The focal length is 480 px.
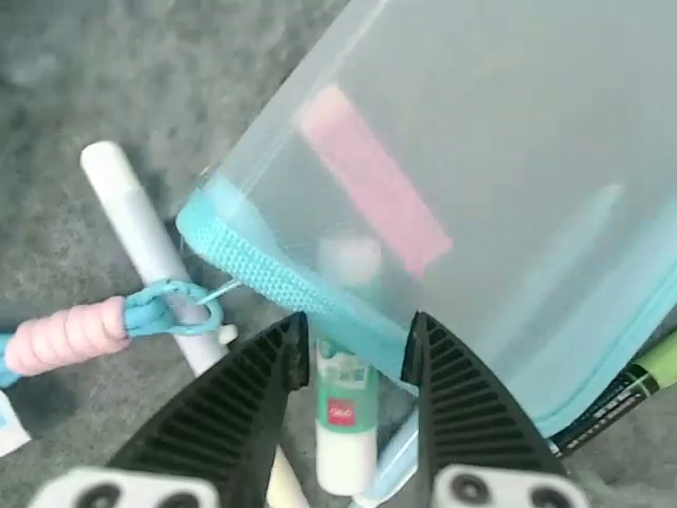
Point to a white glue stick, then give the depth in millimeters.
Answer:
[344,424], 151 millimeters

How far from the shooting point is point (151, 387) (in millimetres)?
162

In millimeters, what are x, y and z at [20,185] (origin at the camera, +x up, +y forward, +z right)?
(21, 145, -99)

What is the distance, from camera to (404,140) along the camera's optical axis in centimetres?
14.9

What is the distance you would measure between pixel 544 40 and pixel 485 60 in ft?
0.06

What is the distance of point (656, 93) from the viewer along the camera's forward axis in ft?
0.50

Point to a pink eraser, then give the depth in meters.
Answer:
(370, 180), 0.151 meters

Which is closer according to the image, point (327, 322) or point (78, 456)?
point (327, 322)

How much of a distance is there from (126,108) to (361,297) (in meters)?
0.09

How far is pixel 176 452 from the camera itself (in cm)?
8.3

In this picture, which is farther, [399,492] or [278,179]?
[399,492]

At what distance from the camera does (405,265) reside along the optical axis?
0.16 metres

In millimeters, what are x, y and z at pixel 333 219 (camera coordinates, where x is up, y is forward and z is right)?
(11, 152, -5)

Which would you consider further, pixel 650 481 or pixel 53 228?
pixel 650 481

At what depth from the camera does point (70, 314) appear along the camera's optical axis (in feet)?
0.48

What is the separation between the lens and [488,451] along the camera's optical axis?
0.277 feet

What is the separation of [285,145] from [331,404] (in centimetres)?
8.2

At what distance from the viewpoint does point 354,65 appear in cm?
14.3

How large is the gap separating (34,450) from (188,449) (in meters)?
0.12
